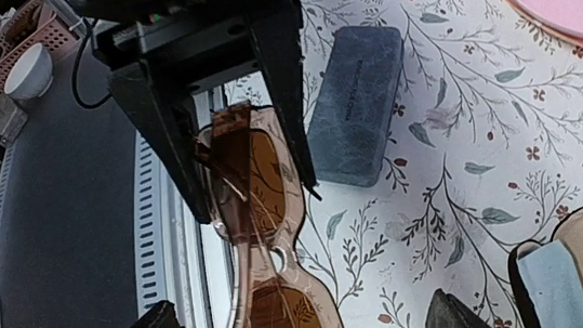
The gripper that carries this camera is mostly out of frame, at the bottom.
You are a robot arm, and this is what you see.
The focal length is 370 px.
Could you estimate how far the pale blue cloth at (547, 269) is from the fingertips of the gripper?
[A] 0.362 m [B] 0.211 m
[B] 0.211 m

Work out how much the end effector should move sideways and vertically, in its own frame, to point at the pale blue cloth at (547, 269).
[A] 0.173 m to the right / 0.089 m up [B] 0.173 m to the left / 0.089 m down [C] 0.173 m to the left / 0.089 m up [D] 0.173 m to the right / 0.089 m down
[D] 0.173 m to the right / 0.089 m down

